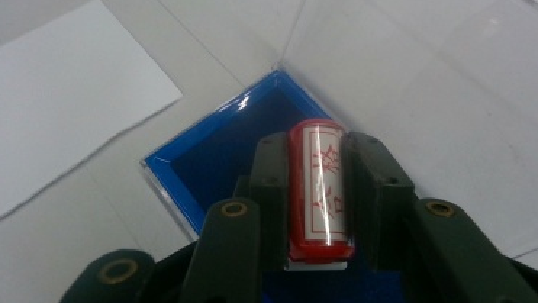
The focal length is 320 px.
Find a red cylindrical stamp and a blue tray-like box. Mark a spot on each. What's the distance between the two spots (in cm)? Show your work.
Red cylindrical stamp: at (321, 239), depth ≈ 8.2 cm
Blue tray-like box: at (195, 167), depth ≈ 14.6 cm
Offset across the image ≈ 5.4 cm
Depth offset = 14.6 - 8.2 = 6.4 cm
Straight-line distance = √(offset across the image² + depth offset²) = √(5.4² + 6.4²) = 8.4 cm
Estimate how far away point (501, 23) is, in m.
0.21
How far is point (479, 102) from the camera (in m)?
0.18
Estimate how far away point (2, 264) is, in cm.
14.0
